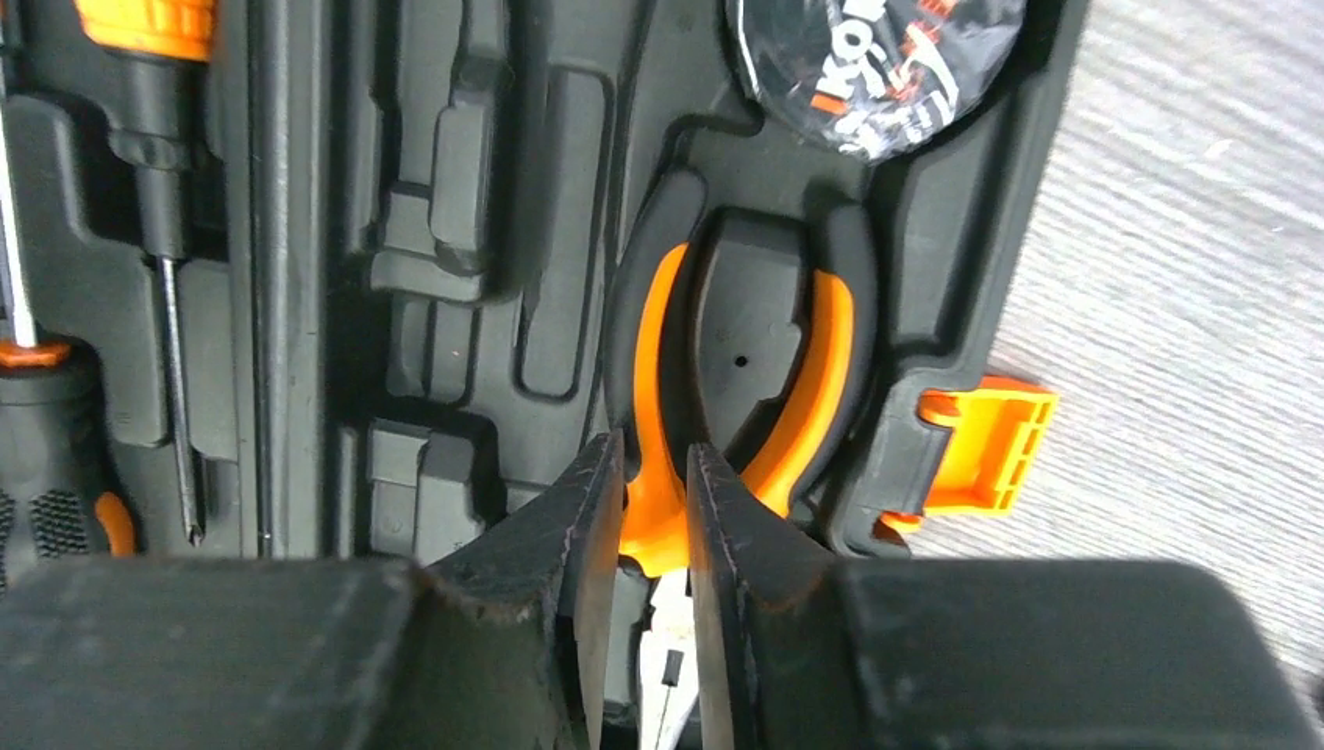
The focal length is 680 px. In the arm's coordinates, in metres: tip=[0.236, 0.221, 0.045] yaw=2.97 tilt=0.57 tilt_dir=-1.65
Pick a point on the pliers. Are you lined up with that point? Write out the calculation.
Pliers: pixel (650, 378)
Where the gripper would land: (652, 450)
Error right in the picture: about -0.001 m
Error up in the picture: about 0.015 m
Picture right, in the arm's axes = (cos(yaw), sin(yaw)) = (cos(2.97), sin(2.97)) = (-0.985, 0.171)
Picture up, in the arm's axes = (-sin(yaw), cos(yaw)) = (-0.171, -0.985)
Move = error right * picture right + error up * picture up = -0.001 * (-0.985, 0.171) + 0.015 * (-0.171, -0.985) = (-0.002, -0.015) m
New position = tip + move = (0.236, 0.221) + (-0.002, -0.015) = (0.234, 0.206) m
Length of the move = sqrt((-0.002)^2 + (-0.015)^2) = 0.015 m
Lined up (within 0.02 m)? 0.015 < 0.02, so yes
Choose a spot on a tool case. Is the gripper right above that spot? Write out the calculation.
Tool case: pixel (448, 136)
Where the gripper would land: (652, 450)
Error right in the picture: about -0.043 m
Error up in the picture: about 0.066 m
Picture right, in the arm's axes = (cos(yaw), sin(yaw)) = (cos(2.97), sin(2.97)) = (-0.985, 0.171)
Picture up, in the arm's axes = (-sin(yaw), cos(yaw)) = (-0.171, -0.985)
Move = error right * picture right + error up * picture up = -0.043 * (-0.985, 0.171) + 0.066 * (-0.171, -0.985) = (0.031, -0.072) m
New position = tip + move = (0.236, 0.221) + (0.031, -0.072) = (0.267, 0.149) m
Length of the move = sqrt(0.031^2 + (-0.072)^2) = 0.078 m
Lined up (within 0.02 m)? 0.078 >= 0.02, so no
